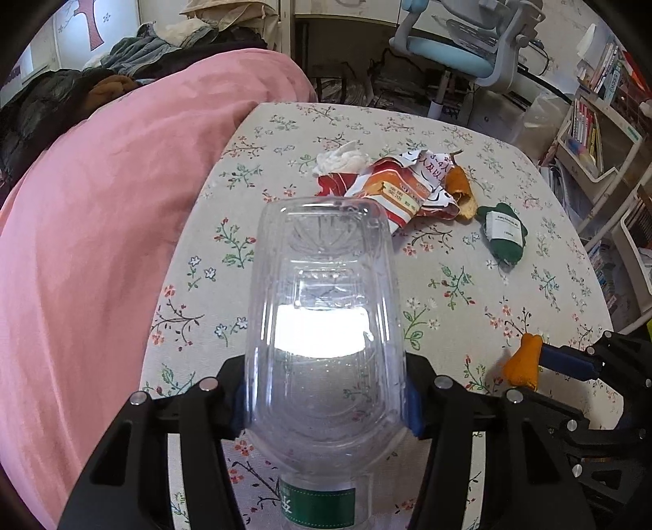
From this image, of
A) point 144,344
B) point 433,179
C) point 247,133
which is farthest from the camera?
point 247,133

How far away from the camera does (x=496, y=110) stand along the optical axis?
2.250 feet

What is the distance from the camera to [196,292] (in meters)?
0.155

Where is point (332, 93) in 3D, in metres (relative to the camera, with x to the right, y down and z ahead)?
(0.035, -0.926, 1.048)

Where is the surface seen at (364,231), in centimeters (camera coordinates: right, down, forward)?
(1.5, -1.6, 9.5)

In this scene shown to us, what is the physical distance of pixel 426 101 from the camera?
3.431 feet

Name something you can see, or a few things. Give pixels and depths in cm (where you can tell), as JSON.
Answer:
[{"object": "clear plastic bottle", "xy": [322, 326]}, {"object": "floral-clothed table", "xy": [530, 294], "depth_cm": 17.4}]

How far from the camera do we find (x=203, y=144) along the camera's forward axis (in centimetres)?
22.2

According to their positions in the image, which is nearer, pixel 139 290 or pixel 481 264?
pixel 139 290

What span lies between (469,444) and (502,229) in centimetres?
19.9

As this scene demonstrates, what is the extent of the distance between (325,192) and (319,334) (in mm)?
143

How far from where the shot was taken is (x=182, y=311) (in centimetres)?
14.7

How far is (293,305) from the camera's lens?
83mm

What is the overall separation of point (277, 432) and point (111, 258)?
0.174 m

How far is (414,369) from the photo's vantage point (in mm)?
84

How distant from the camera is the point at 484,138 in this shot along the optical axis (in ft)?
1.032

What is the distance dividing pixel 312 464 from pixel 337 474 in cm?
1.2

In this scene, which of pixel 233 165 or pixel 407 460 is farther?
pixel 233 165
